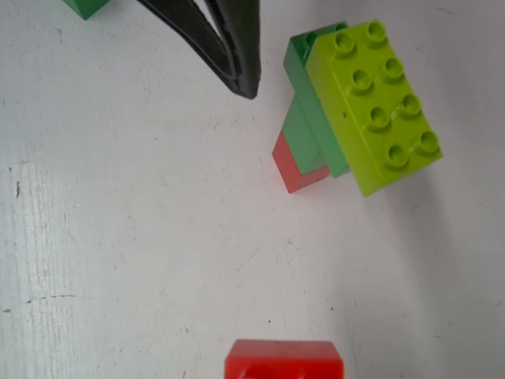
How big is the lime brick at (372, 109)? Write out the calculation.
Real size ≈ 6.2 cm
Edges: (336, 32), (404, 175)
Size in pixels = sqrt((404 - 336)^2 + (175 - 32)^2) = 158 px
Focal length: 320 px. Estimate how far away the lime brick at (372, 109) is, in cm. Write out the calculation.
Distance from the camera = focal length * real size / size in pixels = 320 * 6.2 / 158 = 12.6 cm
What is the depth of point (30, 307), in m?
0.197
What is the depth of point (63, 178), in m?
0.213
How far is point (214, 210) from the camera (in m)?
0.230
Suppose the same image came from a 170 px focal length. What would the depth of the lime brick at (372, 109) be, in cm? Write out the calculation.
Distance from the camera = focal length * real size / size in pixels = 170 * 6.2 / 158 = 6.7 cm
